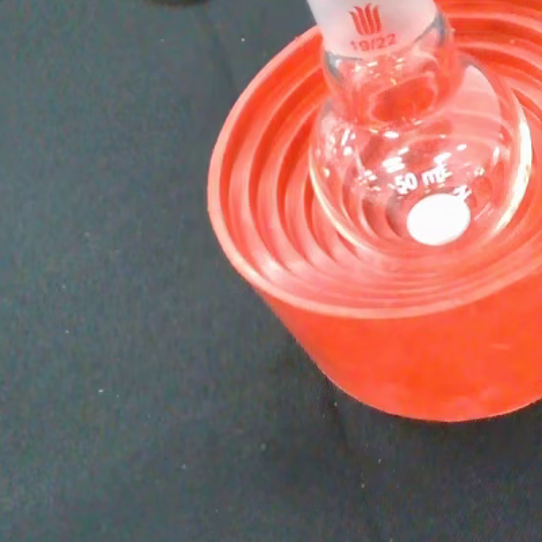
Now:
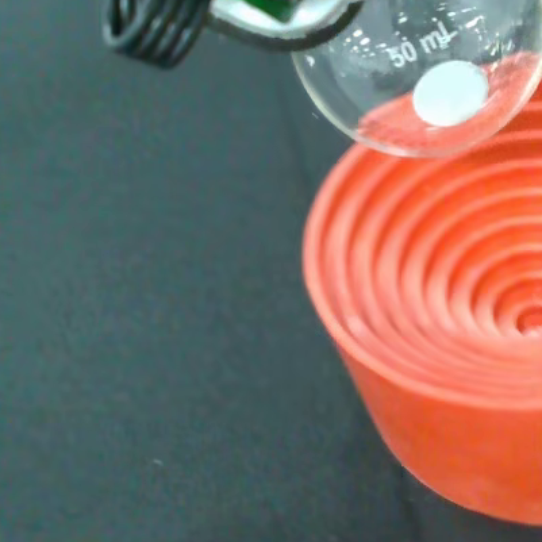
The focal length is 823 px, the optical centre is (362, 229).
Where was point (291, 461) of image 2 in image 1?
[225, 380]
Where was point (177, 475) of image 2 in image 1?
[120, 402]
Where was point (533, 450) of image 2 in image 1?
[426, 352]
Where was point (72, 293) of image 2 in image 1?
[13, 237]
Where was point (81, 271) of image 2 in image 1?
[20, 213]
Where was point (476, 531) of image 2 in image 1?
[398, 431]
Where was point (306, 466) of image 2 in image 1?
[239, 384]
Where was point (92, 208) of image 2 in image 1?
[27, 150]
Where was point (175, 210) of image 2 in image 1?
[107, 145]
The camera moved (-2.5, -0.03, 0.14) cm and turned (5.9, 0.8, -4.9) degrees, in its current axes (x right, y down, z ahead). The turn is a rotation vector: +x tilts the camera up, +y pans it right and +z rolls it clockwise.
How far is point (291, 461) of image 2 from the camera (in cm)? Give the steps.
Match in image 1: (225, 380)
Lens distortion: small
Without the rotation = (225, 380) rotated by (-5.9, -0.8, 4.9) degrees = (193, 457)
Disparity in x = 193 - 291 = -98 px
Pixels from centre = 193 - 362 = -169 px
Depth = (focal length * move right - pixels from centre * move ahead) / disparity = (823 * (-2.5) - (-169) * 0.14) / (-98) = (-2057.5 - (-23.66)) / (-98) = -2033.84 / (-98) = 20.8 cm
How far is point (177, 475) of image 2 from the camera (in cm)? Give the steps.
Match in image 1: (120, 402)
Lens distortion: small
Without the rotation = (120, 402) rotated by (-5.9, -0.8, 4.9) degrees = (83, 471)
Disparity in x = 83 - 177 = -94 px
Pixels from centre = 83 - 362 = -279 px
Depth = (focal length * move right - pixels from centre * move ahead) / disparity = (823 * (-2.5) - (-279) * 0.14) / (-94) = (-2057.5 - (-39.06)) / (-94) = -2018.44 / (-94) = 21.5 cm
